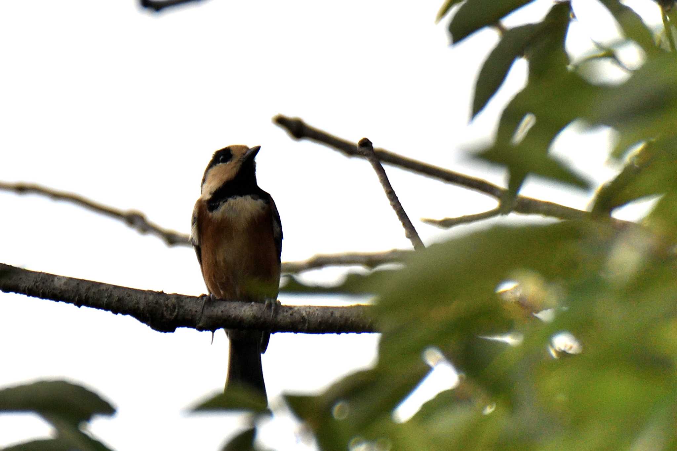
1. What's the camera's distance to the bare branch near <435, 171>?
Around 650 mm
